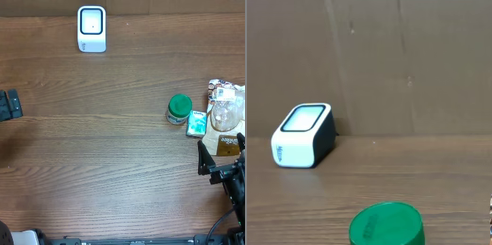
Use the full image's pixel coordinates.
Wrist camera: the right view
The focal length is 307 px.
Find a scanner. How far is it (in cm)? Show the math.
Pixel: (303, 136)
Endpoints: (272, 135), (337, 135)
Span in the image = 337 − 272 = 65 px
Actual span ≈ 12.3 cm
Distance = focal length × actual span / span in the image = 307 × 12.3 / 65 = 58.1 cm
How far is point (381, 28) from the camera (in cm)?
57.3
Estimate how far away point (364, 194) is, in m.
0.470
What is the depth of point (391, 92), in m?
0.629
